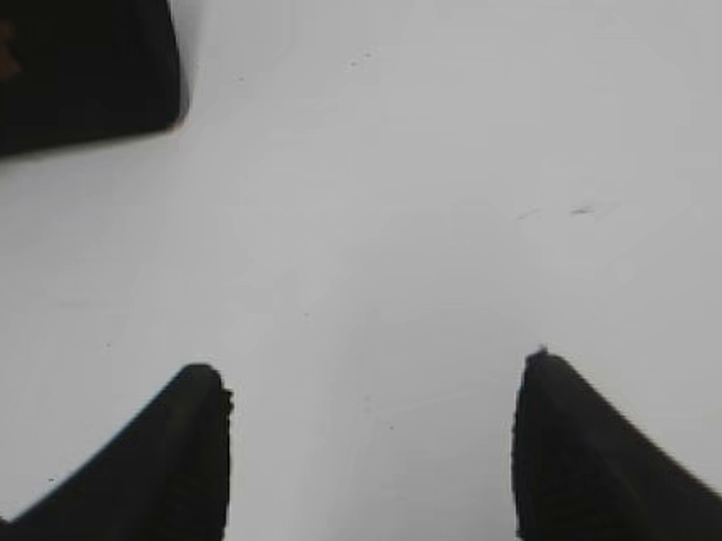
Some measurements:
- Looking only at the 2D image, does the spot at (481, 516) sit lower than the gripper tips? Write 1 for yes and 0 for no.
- 1
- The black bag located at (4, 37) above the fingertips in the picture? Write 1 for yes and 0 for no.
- 1
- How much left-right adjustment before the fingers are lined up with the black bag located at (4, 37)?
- left: 15.1 centimeters
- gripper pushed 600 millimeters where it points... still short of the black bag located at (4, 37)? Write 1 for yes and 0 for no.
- 0
